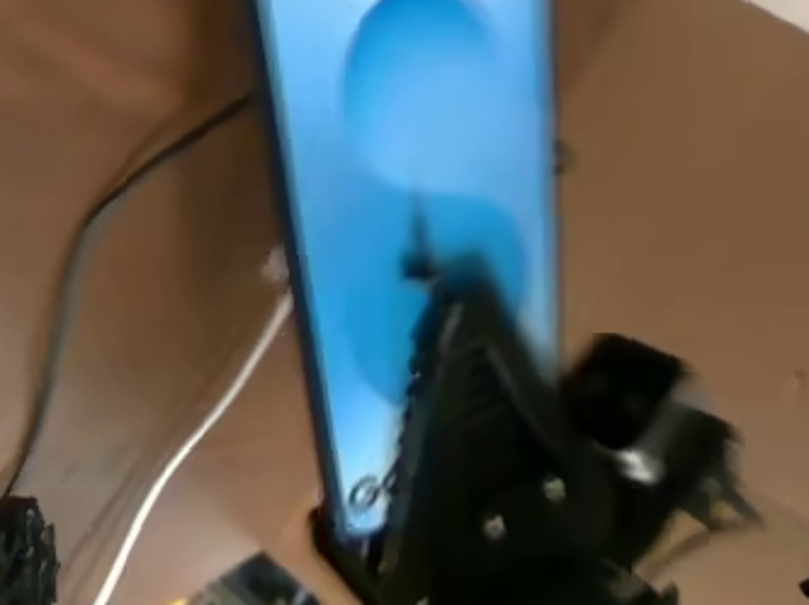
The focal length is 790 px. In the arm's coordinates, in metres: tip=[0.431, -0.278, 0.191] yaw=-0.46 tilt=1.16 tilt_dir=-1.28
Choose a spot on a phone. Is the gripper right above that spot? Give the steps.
Phone: at (402, 144)
Going straight down, the gripper lands: left of the picture
Error right in the picture ≈ 0.070 m
Error up in the picture ≈ -0.057 m
Picture right, in the arm's axes = (cos(yaw), sin(yaw)) = (cos(-0.46), sin(-0.46)) = (0.896, -0.444)
Picture up, in the arm's axes = (-sin(yaw), cos(yaw)) = (0.444, 0.896)
Move = error right × picture right + error up × picture up = 0.070 × (0.896, -0.444) + (-0.057) × (0.444, 0.896) = (0.037, -0.082) m
Target = tip + move = (0.431, -0.278) + (0.037, -0.082) = (0.468, -0.360) m
Distance to move = √(0.037² + (-0.082)²) = 0.090 m
Lined up (within 0.02 m)? 0.090 ≥ 0.02, so no
